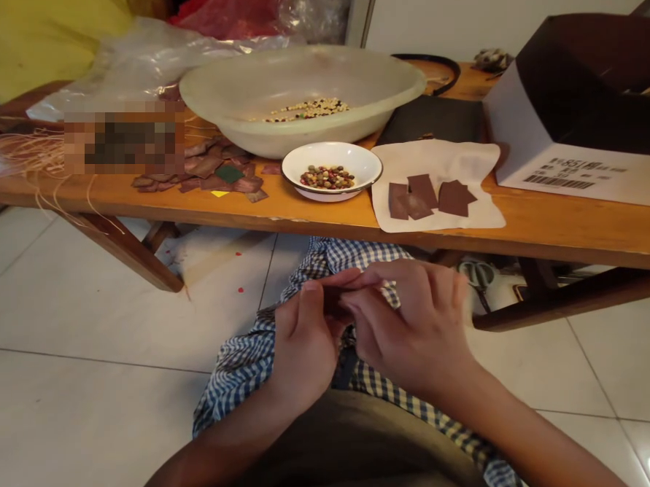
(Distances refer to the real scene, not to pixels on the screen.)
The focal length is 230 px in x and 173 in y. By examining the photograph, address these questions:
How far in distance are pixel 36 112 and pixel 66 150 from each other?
0.164m

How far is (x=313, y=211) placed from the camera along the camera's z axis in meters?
0.280

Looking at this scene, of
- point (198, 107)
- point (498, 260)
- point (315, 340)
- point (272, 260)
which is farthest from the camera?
point (498, 260)

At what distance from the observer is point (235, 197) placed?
0.284 metres

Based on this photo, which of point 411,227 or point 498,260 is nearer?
point 411,227

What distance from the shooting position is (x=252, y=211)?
0.273 m

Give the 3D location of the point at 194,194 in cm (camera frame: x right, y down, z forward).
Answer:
(-17.0, -8.5, 28.2)

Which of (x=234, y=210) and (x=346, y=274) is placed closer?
(x=346, y=274)

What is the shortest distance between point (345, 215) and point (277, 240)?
19.96 inches

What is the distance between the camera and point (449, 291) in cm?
15.4

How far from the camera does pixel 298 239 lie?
0.753m

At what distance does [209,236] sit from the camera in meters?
0.752

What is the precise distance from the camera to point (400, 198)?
28.8 cm

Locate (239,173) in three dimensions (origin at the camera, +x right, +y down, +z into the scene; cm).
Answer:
(-12.0, -12.7, 30.7)

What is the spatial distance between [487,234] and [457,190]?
8.2 cm

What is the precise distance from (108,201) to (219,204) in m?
0.151

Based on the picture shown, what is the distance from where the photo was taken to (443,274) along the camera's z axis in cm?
15.0

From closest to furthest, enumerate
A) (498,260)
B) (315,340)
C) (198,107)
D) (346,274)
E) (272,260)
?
(315,340)
(346,274)
(198,107)
(272,260)
(498,260)

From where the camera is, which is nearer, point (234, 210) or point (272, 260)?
point (234, 210)

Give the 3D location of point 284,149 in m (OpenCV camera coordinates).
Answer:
(-0.054, -0.159, 0.295)

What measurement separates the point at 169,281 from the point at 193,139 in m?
0.469

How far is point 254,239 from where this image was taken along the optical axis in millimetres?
746

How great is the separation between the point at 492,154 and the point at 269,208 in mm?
274
